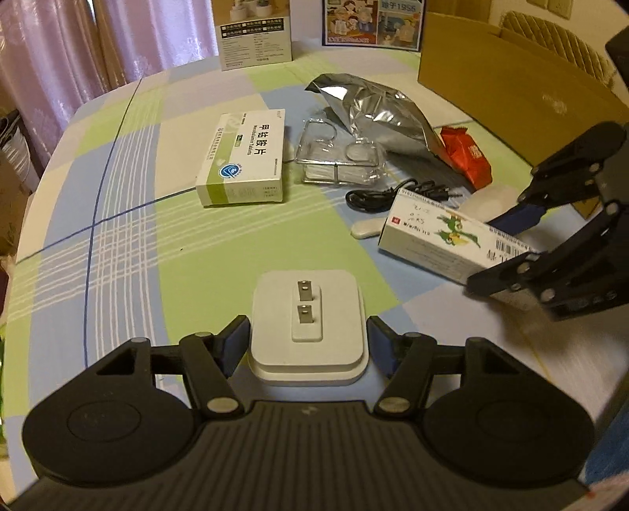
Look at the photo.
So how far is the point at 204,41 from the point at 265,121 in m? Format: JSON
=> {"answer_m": 1.221}
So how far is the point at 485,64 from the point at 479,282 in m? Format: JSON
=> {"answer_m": 0.297}
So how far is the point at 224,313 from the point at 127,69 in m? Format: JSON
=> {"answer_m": 1.380}
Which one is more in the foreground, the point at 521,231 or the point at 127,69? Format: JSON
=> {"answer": "point at 521,231"}
